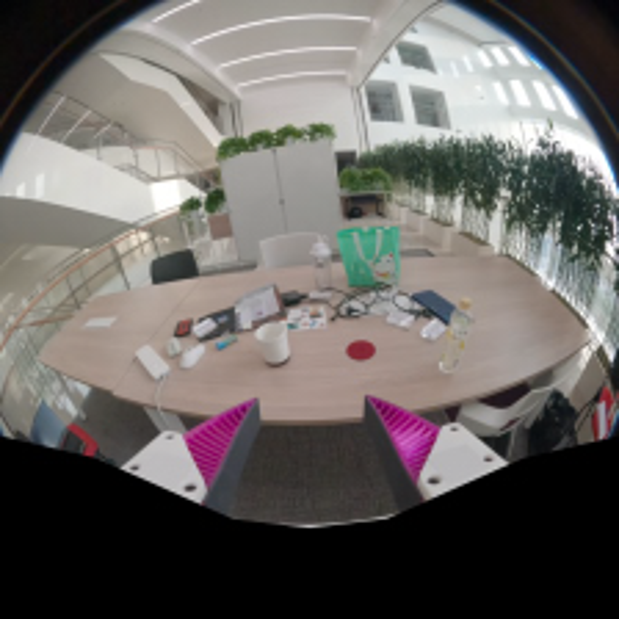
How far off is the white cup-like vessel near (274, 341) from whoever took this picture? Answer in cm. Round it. approx. 66 cm
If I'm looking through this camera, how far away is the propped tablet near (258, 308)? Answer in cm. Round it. approx. 99 cm
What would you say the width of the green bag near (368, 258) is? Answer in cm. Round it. approx. 25 cm
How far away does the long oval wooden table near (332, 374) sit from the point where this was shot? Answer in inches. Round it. approx. 26 in
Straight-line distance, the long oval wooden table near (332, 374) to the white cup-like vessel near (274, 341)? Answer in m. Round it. approx. 0.19 m
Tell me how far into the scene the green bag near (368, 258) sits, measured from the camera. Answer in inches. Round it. approx. 39 in
